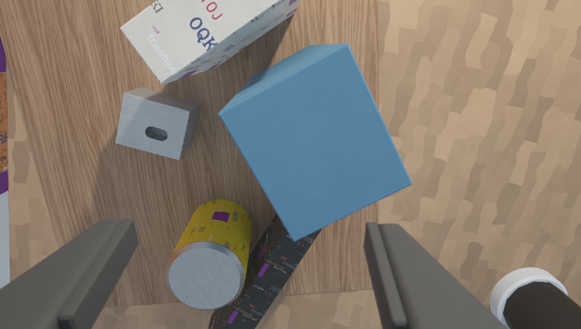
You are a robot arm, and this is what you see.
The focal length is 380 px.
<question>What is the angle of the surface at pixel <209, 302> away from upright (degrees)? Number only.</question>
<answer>90</answer>
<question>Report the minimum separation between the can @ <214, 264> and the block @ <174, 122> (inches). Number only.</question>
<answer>2.6</answer>
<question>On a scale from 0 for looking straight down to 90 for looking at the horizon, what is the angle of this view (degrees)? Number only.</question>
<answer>17</answer>
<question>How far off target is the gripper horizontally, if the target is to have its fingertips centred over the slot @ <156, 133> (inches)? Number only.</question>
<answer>4.7</answer>
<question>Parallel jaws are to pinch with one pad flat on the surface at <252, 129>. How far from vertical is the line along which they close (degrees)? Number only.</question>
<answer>0</answer>
